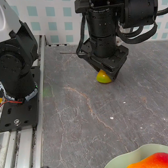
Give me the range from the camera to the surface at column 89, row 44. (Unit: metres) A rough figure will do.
0.37 metres
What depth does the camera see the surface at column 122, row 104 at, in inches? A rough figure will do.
15 inches
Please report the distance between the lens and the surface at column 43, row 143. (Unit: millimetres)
308 millimetres
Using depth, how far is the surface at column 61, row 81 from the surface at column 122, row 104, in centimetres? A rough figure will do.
18 centimetres
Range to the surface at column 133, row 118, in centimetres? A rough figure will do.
34 centimetres
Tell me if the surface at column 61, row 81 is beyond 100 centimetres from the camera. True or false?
false
